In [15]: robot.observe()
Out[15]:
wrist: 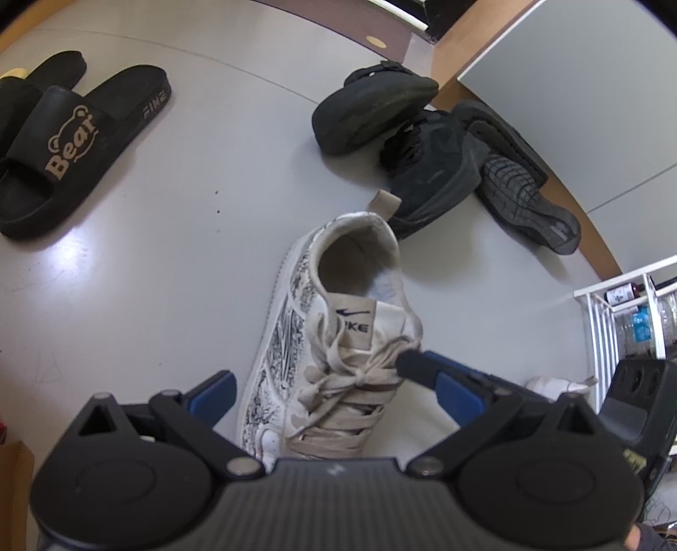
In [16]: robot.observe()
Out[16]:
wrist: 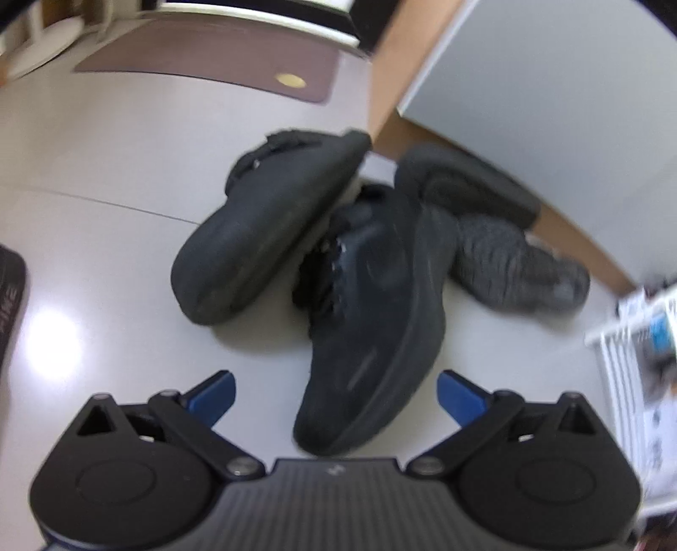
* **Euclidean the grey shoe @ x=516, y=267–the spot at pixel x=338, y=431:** 0.345 m
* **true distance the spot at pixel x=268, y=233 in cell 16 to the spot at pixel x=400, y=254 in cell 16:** 0.122 m
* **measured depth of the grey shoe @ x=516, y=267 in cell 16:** 0.397 m
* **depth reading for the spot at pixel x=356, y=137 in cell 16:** 0.325 m
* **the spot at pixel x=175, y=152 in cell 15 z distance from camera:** 0.293 m
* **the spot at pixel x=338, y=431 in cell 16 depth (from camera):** 0.224 m
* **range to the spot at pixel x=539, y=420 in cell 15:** 0.078 m
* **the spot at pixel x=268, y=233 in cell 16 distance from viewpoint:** 0.219 m
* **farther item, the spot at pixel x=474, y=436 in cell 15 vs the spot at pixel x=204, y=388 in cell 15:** the spot at pixel x=204, y=388 in cell 15
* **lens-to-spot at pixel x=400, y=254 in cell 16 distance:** 0.277 m
